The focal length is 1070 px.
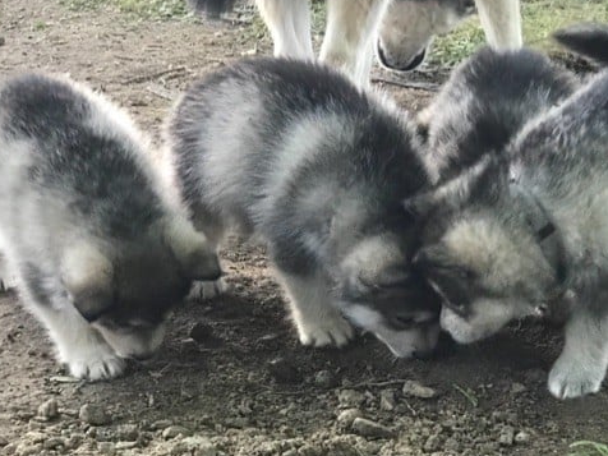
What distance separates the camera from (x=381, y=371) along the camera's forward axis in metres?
2.80

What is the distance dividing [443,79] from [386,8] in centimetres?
111

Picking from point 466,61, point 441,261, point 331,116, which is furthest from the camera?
point 466,61

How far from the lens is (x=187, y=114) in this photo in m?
3.38

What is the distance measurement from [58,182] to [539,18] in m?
3.20

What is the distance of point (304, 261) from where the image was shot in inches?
114

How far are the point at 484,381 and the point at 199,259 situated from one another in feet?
2.59

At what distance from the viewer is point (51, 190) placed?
2.89 meters

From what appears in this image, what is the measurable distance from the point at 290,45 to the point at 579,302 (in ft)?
5.93

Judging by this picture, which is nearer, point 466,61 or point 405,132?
point 405,132

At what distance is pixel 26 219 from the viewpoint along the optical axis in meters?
2.89

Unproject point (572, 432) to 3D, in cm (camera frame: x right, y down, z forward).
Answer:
(63, 48, 249)

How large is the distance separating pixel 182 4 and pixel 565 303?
2.07 m

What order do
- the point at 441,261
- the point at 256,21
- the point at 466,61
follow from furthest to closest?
the point at 256,21 → the point at 466,61 → the point at 441,261

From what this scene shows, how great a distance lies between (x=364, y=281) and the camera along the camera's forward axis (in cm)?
269

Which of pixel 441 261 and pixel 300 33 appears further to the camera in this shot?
pixel 300 33

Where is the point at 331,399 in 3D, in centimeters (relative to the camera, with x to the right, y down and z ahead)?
(7, 43, 267)

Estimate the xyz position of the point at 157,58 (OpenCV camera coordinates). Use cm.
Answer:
(-56, -66, 421)

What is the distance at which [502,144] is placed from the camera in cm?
302

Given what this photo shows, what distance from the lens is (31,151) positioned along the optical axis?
2.99m

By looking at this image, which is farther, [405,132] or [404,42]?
[404,42]

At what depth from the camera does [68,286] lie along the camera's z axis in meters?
2.62

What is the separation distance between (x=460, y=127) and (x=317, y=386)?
101 centimetres
